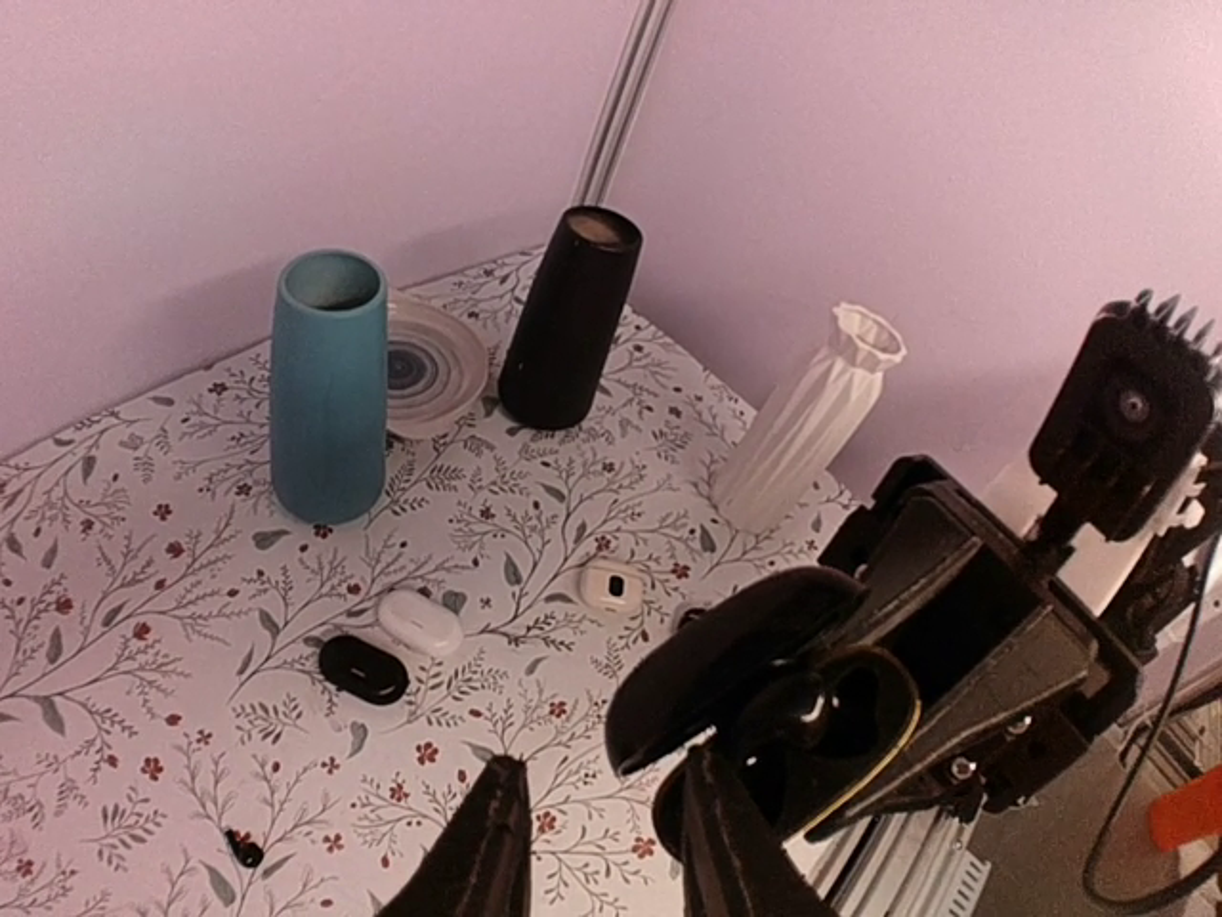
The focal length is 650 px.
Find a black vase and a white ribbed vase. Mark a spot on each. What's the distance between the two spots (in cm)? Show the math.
Black vase: at (579, 291), depth ≈ 52.7 cm
White ribbed vase: at (808, 419), depth ≈ 53.1 cm
Offset in the image plane ≈ 21.9 cm
Depth offset = 53.1 - 52.7 = 0.4 cm
Distance = sqrt(offset in the image plane^2 + depth offset^2) = sqrt(21.9^2 + 0.4^2) = 21.9 cm
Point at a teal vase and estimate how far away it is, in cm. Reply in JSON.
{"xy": [329, 325], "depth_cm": 35.8}
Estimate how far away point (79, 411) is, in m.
0.468
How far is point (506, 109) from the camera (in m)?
0.641
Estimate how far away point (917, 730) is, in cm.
11.2
